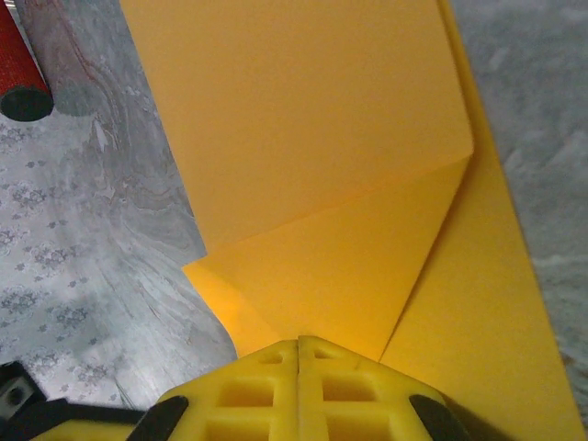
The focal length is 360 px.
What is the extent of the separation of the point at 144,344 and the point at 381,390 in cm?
28.4

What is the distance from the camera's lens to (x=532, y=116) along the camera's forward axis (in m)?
0.04

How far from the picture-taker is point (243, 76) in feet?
0.26

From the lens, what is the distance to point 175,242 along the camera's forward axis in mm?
158

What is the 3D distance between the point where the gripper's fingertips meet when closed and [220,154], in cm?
5.8

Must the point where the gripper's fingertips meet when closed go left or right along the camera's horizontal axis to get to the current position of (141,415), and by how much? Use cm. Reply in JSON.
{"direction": "left", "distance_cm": 4.7}

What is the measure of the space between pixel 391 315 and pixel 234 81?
0.06m

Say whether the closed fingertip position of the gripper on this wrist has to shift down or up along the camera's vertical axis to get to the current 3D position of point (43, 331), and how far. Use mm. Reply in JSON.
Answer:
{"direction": "down", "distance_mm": 159}

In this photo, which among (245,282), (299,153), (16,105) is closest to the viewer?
(299,153)

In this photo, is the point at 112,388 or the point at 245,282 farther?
the point at 112,388

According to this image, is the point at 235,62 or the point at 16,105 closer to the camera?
the point at 235,62

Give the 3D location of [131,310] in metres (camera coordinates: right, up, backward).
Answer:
(-0.138, -0.076, -0.301)

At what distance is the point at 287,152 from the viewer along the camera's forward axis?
0.08 metres

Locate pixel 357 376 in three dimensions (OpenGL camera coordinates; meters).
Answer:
(0.012, -0.031, -0.071)

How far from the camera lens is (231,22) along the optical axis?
7.8 cm

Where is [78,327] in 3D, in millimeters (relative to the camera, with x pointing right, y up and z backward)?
(-400, -197, -656)

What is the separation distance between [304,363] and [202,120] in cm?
7.0

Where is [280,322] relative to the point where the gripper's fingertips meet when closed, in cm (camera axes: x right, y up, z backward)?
(-0.5, 0.7, -0.8)

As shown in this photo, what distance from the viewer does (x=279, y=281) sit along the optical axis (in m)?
0.10

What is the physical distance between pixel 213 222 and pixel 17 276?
2.232 feet

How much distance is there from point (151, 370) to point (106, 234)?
0.12m

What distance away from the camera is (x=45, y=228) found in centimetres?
64.5

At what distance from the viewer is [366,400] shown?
7.2cm

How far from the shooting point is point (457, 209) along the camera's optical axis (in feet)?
0.17

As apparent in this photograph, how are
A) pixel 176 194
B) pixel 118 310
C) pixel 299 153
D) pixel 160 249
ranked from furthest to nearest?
pixel 118 310
pixel 160 249
pixel 176 194
pixel 299 153

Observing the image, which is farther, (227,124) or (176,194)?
(176,194)
